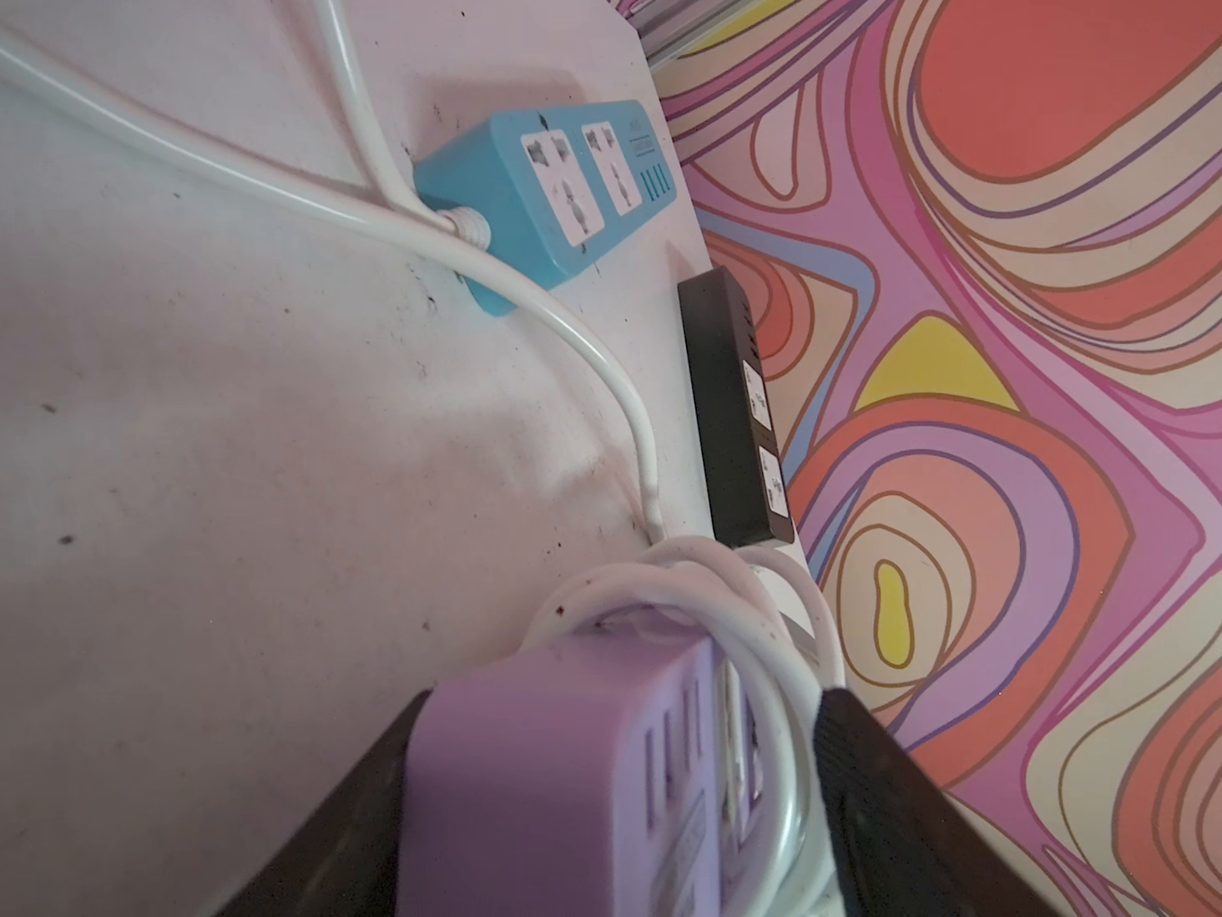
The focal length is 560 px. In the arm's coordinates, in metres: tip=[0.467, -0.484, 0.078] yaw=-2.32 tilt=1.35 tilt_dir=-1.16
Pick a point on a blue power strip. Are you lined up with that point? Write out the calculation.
Blue power strip: at (565, 174)
Going straight down, the gripper lands at: (632, 725)
Gap right in the image ~ -0.008 m
Gap up in the image ~ 0.157 m
Image right, in the arm's axes = (cos(yaw), sin(yaw)) = (cos(-2.32), sin(-2.32)) = (-0.681, -0.732)
Image up, in the arm's axes = (-sin(yaw), cos(yaw)) = (0.732, -0.681)
Move = gap right * image right + gap up * image up = -0.008 * (-0.681, -0.732) + 0.157 * (0.732, -0.681) = (0.120, -0.101) m
Goal = tip + move = (0.467, -0.484) + (0.120, -0.101) = (0.587, -0.585) m
Distance to move = sqrt(0.120**2 + (-0.101)**2) = 0.157 m
Lined up (within 0.02 m)? 0.157 >= 0.02, so no
